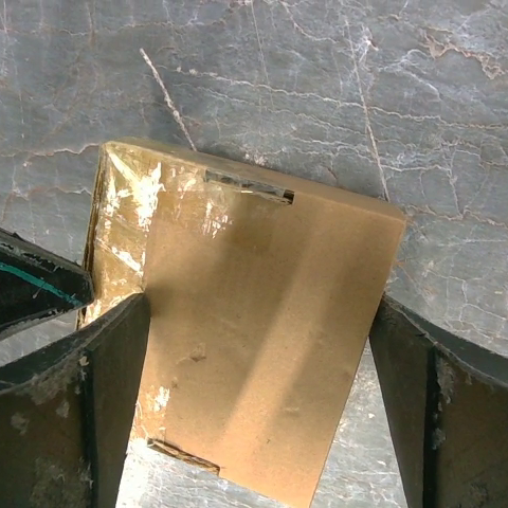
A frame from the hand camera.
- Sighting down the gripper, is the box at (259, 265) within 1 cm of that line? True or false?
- false
